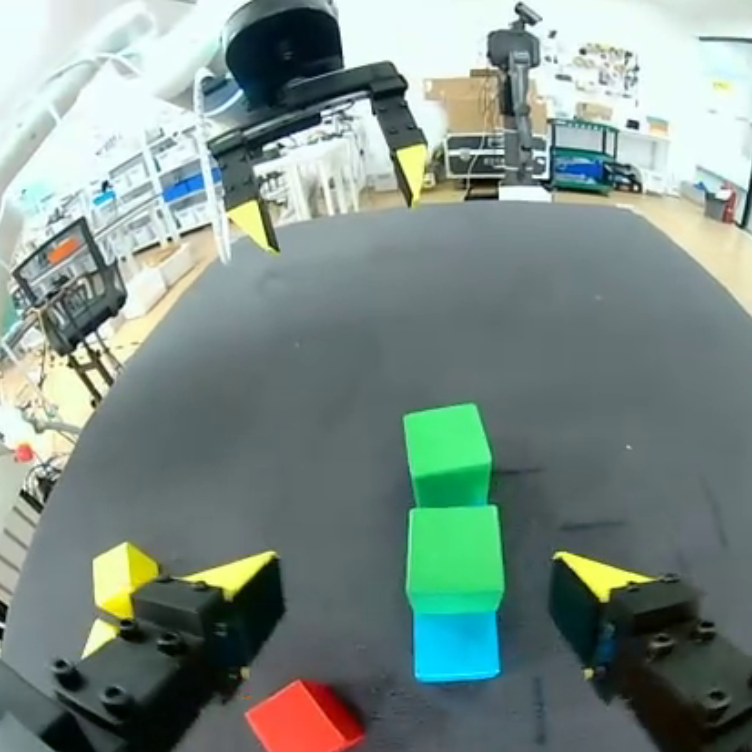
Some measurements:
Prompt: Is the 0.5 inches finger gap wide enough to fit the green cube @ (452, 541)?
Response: no

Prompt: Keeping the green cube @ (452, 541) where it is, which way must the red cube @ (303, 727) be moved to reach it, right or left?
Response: right

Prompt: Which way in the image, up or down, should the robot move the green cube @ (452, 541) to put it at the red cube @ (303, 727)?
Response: down

